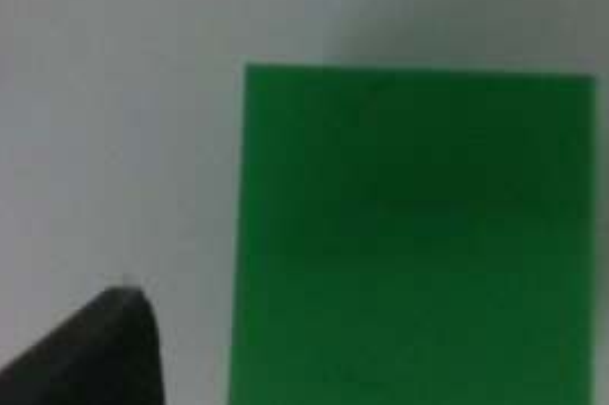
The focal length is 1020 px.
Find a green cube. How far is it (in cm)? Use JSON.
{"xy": [410, 315], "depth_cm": 14.2}
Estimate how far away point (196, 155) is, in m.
0.19
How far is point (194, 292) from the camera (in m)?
0.19
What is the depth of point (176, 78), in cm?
19.1
